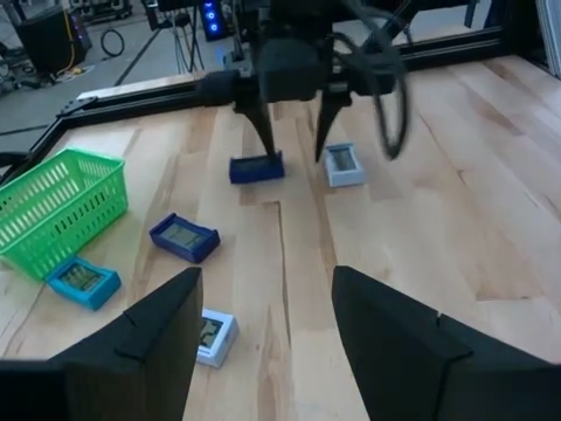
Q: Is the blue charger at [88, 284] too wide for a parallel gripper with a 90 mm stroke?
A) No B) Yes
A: A)
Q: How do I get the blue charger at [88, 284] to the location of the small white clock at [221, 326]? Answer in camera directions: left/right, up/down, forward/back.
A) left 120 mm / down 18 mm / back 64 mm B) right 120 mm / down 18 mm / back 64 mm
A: B)
